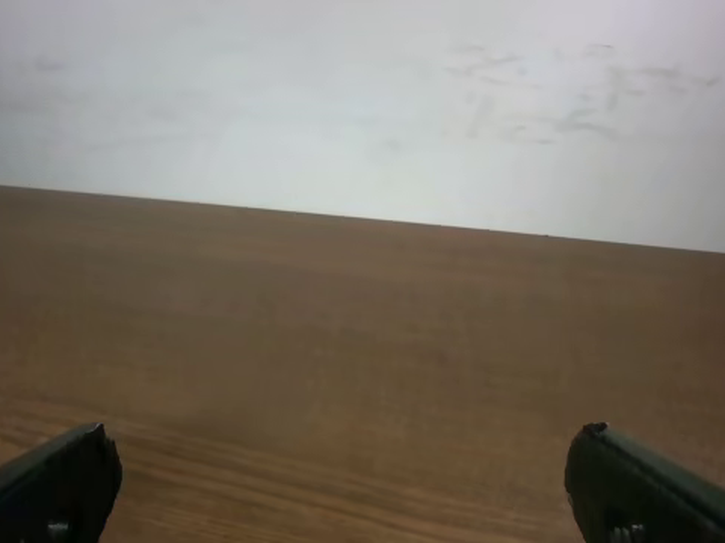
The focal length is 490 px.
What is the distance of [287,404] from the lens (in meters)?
0.344

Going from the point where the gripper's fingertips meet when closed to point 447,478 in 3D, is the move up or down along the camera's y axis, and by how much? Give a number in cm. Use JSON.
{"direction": "down", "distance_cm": 9.1}

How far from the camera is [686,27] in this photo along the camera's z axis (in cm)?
48.5

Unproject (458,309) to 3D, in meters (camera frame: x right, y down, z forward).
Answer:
(0.088, 0.036, 0.457)

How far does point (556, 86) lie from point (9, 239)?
25.30 inches

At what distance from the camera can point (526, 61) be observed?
0.521 meters

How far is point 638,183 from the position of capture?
56.2 cm

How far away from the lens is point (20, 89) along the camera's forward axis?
0.633 m

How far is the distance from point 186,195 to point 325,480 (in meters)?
0.493

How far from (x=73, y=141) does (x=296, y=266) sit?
400 mm

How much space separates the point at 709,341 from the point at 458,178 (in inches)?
11.78

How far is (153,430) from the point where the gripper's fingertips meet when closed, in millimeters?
270

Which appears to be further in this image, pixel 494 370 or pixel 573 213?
pixel 573 213

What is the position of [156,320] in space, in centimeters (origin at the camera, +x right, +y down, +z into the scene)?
(-18.3, 4.3, 42.5)

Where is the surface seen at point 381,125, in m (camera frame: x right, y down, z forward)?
(0.022, -0.172, 0.578)

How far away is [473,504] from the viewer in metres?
0.283

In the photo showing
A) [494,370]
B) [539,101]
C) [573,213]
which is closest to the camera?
[494,370]

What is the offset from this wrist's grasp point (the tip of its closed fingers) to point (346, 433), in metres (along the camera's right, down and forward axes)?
(-0.006, 0.073, 0.230)

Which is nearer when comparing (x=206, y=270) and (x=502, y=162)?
(x=206, y=270)

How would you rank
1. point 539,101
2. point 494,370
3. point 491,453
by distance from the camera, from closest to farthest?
point 491,453, point 494,370, point 539,101

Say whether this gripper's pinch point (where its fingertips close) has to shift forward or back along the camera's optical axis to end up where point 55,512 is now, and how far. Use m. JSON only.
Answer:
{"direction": "back", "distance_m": 0.020}

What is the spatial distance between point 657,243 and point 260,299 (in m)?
0.468

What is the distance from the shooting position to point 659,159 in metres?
0.546

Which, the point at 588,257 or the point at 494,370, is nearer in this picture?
the point at 494,370

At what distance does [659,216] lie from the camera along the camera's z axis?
576mm

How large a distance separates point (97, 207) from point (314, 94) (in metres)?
0.334

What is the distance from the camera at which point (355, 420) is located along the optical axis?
33.6 cm
